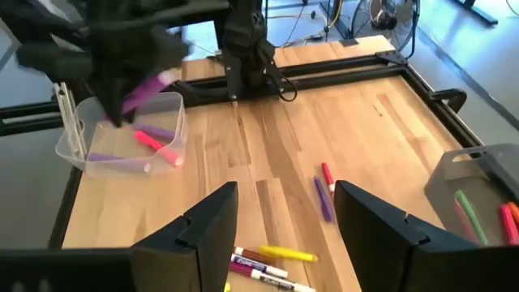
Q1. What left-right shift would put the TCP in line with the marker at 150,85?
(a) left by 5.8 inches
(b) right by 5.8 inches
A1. (a) left by 5.8 inches

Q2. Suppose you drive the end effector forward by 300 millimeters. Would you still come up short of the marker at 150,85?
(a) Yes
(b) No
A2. (b) No

